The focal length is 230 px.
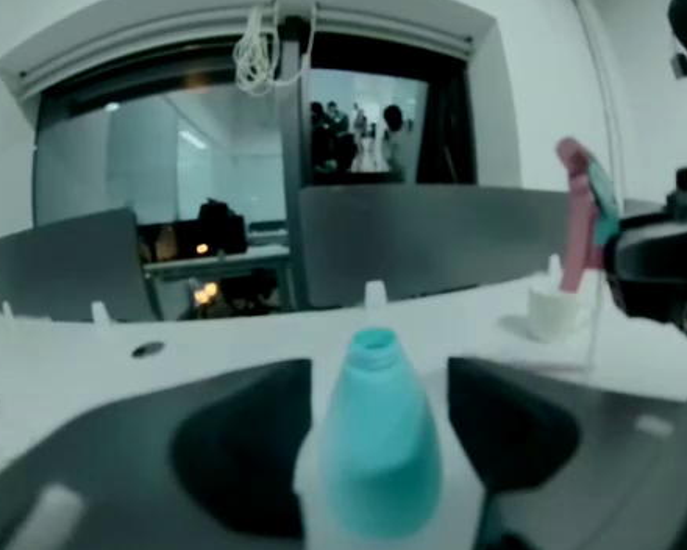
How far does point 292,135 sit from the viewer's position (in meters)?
0.71

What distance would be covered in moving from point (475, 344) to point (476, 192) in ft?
1.10

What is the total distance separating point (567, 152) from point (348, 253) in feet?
1.29

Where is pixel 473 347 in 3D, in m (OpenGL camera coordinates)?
(0.186, -0.111, -0.307)

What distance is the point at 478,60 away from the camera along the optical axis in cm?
65.4

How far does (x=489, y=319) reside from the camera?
37.5 cm

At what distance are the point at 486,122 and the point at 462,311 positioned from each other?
2.792ft

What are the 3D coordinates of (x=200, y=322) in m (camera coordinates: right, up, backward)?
(-0.303, -0.105, -0.473)

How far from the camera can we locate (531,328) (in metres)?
0.29

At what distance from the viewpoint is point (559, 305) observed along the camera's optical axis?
243 millimetres

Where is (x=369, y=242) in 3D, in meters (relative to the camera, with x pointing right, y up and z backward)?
(0.050, 0.062, -0.450)

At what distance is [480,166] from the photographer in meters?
0.84

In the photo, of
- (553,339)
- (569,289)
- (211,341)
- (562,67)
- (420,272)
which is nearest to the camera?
(569,289)

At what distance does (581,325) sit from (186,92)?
64.42 inches

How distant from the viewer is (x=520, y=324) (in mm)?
337

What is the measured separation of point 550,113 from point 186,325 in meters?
1.43

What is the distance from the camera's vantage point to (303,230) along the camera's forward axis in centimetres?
43.1

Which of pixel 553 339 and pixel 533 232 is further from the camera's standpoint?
pixel 533 232

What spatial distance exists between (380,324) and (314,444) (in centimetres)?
24.5

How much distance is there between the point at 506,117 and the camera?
633 mm

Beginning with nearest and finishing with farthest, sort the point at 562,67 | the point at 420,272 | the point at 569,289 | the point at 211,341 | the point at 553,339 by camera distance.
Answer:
1. the point at 569,289
2. the point at 553,339
3. the point at 211,341
4. the point at 420,272
5. the point at 562,67

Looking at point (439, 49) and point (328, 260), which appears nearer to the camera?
point (328, 260)

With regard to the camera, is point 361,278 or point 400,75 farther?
point 400,75
